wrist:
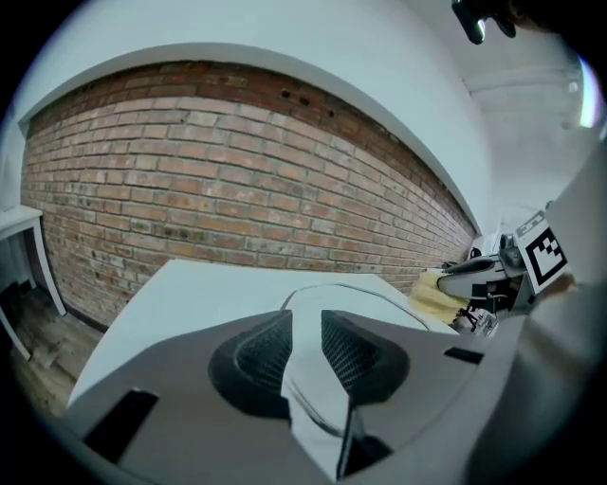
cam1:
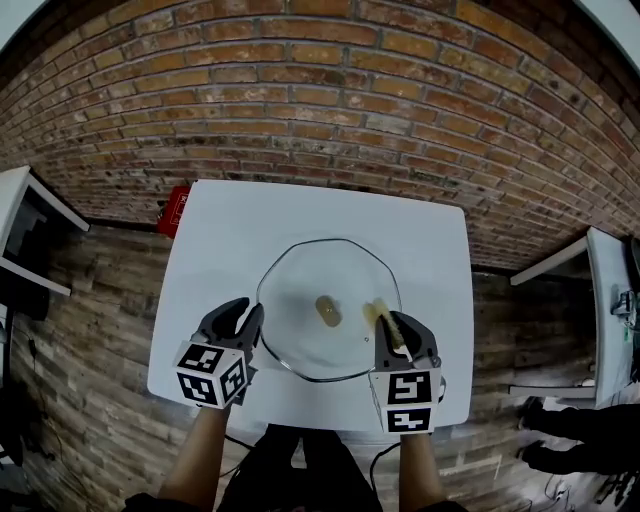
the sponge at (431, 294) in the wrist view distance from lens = 17.5 centimeters
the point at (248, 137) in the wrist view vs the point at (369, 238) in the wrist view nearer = the point at (248, 137) in the wrist view
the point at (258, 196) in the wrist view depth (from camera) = 48.0 centimeters
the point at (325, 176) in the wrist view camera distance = 53.6 centimeters
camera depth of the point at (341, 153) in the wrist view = 52.7 centimeters
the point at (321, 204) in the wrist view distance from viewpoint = 56.3 centimeters
